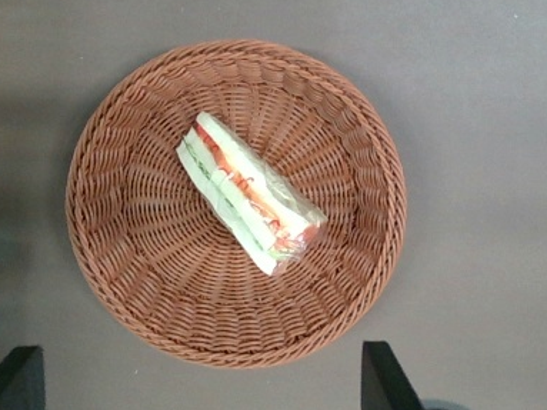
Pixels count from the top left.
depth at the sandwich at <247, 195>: 43.1 centimeters
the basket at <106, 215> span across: 29.3 centimeters
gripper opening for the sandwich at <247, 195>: 6.1 centimeters
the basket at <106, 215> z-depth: 50.5 centimeters
